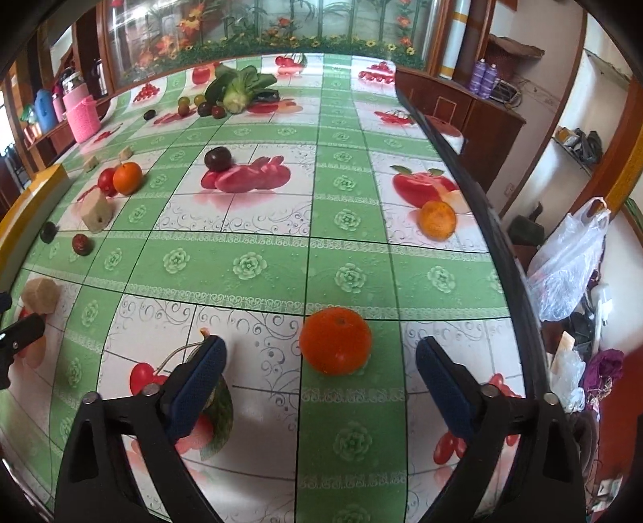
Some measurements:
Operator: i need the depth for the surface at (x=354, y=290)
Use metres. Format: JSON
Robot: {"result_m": 0.15}
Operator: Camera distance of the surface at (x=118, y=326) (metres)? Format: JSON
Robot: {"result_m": 0.12}
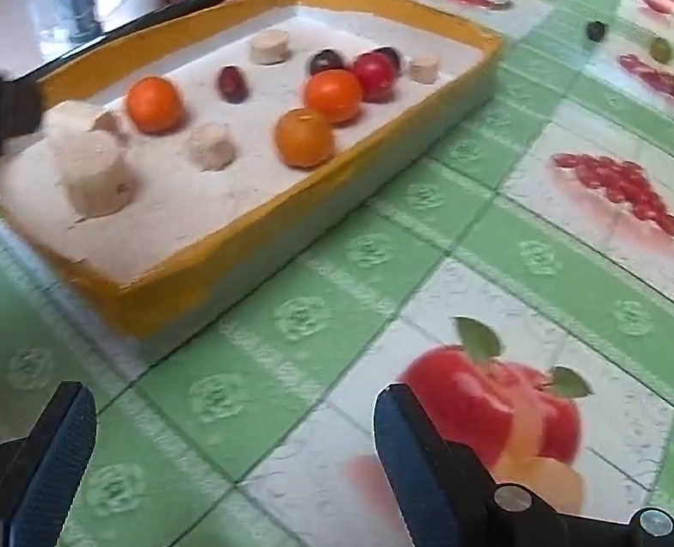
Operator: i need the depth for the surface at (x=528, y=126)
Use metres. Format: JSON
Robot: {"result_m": 0.32}
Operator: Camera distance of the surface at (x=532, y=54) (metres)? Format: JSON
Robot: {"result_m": 0.39}
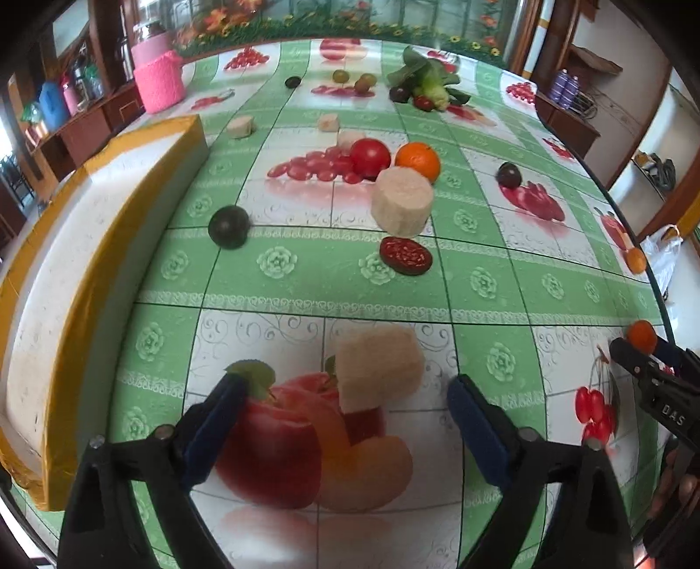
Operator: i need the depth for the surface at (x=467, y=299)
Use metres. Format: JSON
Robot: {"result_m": 0.14}
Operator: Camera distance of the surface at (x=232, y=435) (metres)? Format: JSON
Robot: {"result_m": 0.10}
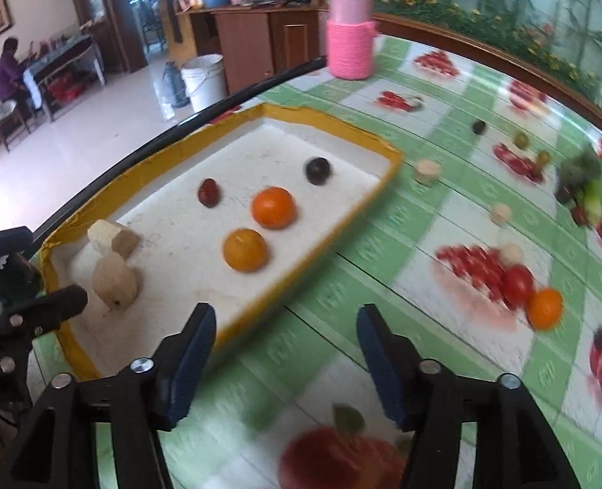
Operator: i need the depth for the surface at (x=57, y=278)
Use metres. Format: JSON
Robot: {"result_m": 0.19}
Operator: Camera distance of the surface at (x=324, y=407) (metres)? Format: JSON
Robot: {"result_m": 0.16}
